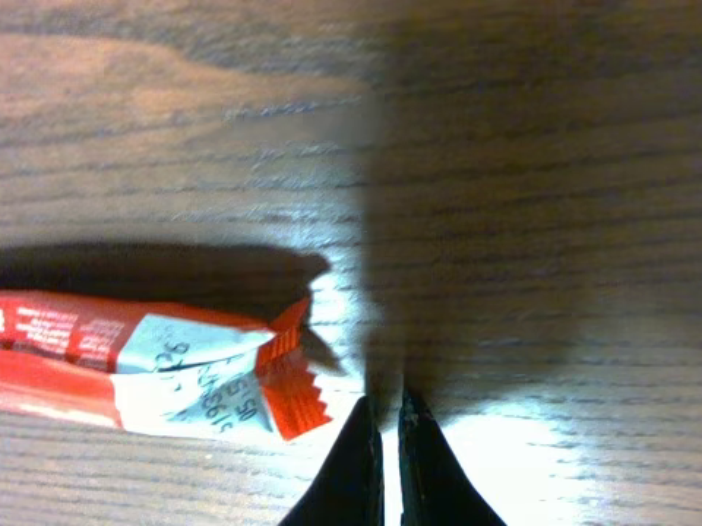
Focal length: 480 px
Query: For the next grasp on the packet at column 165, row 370, shift left or shift right?
Result: left
Query: How far is the packet from the tool's pointing line, up or down, in the wrist camera image? Report lengths in mm. Count up as positive.
Result: 18
